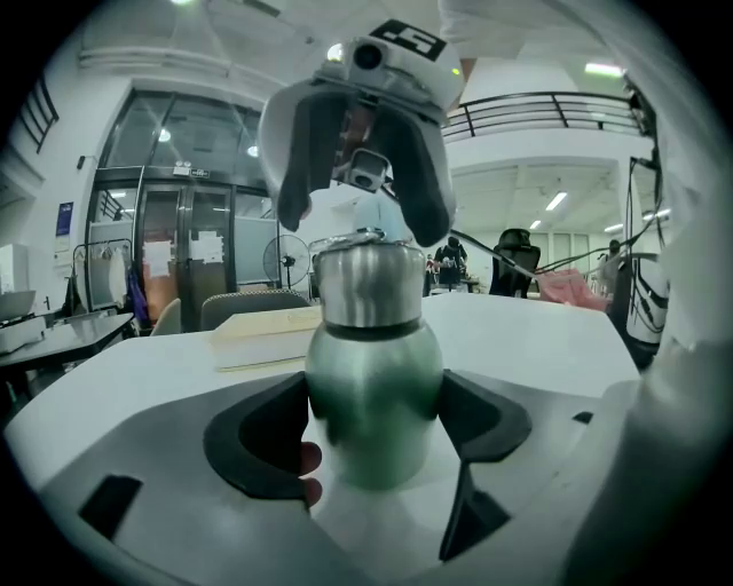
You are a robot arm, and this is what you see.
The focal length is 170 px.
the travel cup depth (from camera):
0.06 m
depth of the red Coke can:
not in this picture
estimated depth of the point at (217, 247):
2.34 m
